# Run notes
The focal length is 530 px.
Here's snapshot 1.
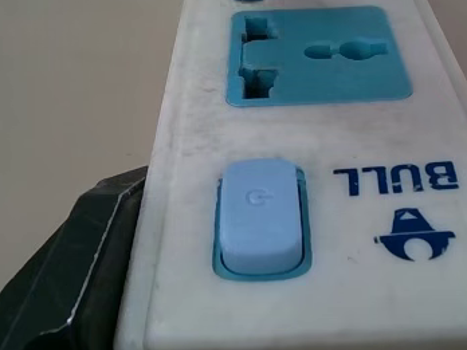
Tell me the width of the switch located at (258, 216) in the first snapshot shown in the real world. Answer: 11 mm.
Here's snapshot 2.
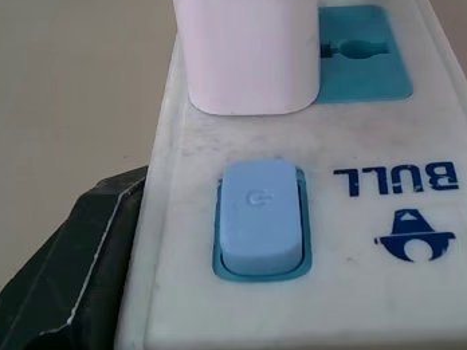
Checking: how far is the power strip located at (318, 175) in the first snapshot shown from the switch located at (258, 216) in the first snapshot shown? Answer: 13 mm.
